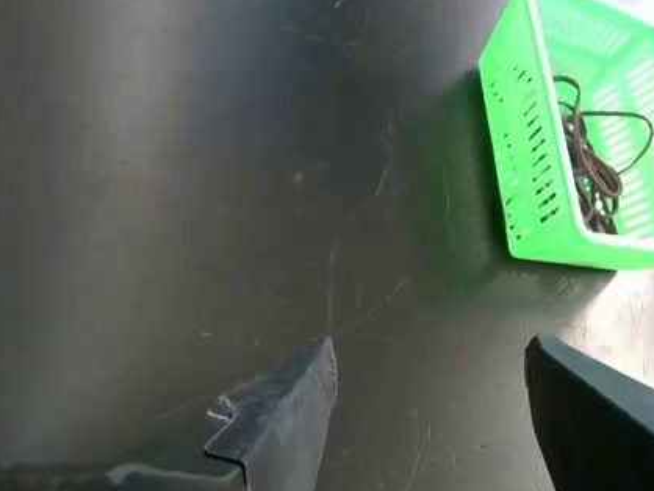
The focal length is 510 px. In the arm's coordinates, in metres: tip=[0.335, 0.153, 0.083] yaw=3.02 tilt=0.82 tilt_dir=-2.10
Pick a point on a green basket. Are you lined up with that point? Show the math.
Green basket: pixel (598, 136)
Going straight down, the gripper lands at: (319, 412)
Error right in the picture ≈ 0.166 m
Error up in the picture ≈ 0.174 m
Picture right, in the arm's axes = (cos(yaw), sin(yaw)) = (cos(3.02), sin(3.02)) = (-0.993, 0.121)
Picture up, in the arm's axes = (-sin(yaw), cos(yaw)) = (-0.121, -0.993)
Move = error right × picture right + error up × picture up = 0.166 × (-0.993, 0.121) + 0.174 × (-0.121, -0.993) = (-0.186, -0.153) m
Target = tip + move = (0.335, 0.153) + (-0.186, -0.153) = (0.149, 0.000) m
Length of the move = √((-0.186)² + (-0.153)²) = 0.241 m
Lined up (within 0.02 m)? 0.241 ≥ 0.02, so no
